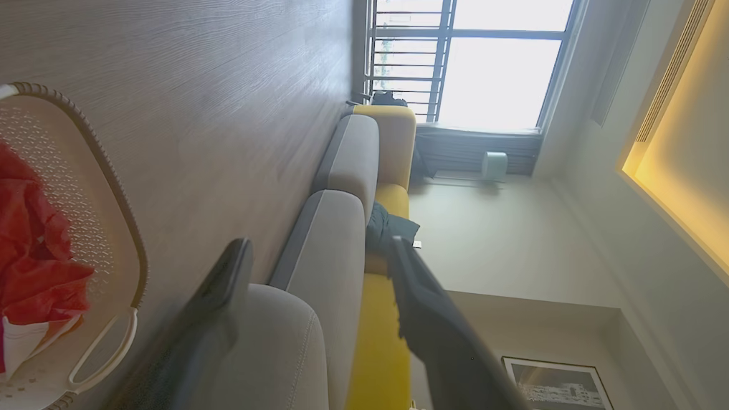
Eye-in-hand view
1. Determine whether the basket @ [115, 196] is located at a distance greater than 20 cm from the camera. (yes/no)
Yes.
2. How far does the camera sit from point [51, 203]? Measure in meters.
I'd say 0.386 m.
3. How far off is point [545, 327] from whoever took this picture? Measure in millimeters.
Roughly 2663 mm.
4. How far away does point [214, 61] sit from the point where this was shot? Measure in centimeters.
Roughly 86.2 cm from the viewpoint.
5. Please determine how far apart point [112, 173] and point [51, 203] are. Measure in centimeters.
The distance is about 10.4 cm.
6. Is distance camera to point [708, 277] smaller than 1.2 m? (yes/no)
No.
